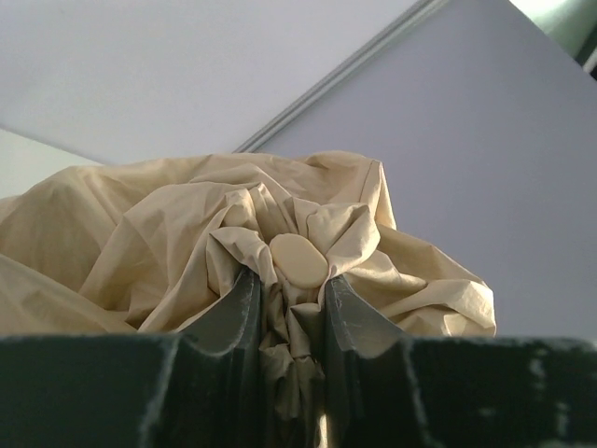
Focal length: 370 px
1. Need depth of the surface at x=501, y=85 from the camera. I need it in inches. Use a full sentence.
The depth of the surface at x=501, y=85 is 31.3 in.
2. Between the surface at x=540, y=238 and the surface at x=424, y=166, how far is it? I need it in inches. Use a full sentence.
The distance of the surface at x=424, y=166 from the surface at x=540, y=238 is about 10.9 in.
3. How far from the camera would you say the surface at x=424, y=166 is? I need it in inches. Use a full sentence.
Seen from the camera, the surface at x=424, y=166 lies at a depth of 32.7 in.
